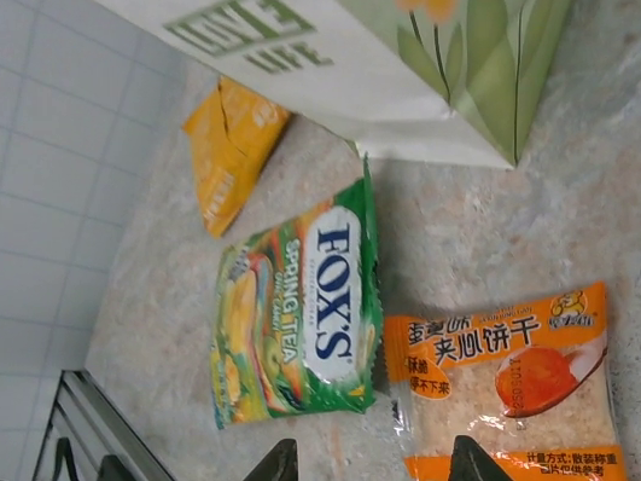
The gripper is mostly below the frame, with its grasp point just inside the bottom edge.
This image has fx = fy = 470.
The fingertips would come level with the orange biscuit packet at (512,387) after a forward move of 3.0 inches.
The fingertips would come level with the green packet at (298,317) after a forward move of 6.1 inches.
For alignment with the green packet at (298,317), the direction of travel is left.
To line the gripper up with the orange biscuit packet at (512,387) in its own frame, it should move 2.1 inches to the right and 1.6 inches down.
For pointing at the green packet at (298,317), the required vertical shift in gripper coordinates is down.
